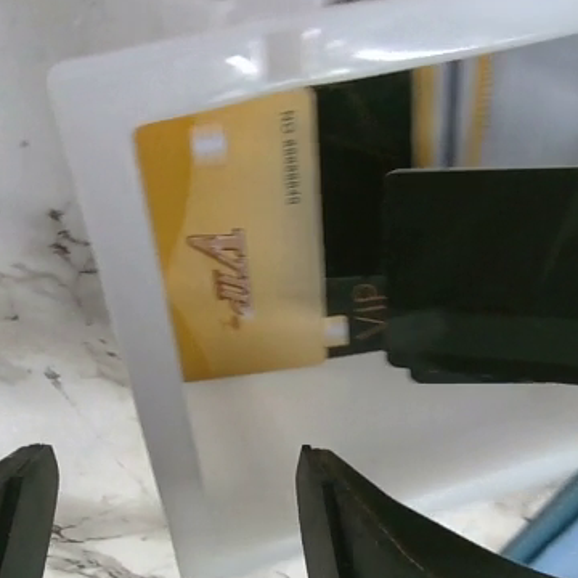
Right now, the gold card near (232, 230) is 70 millimetres from the gripper tips.
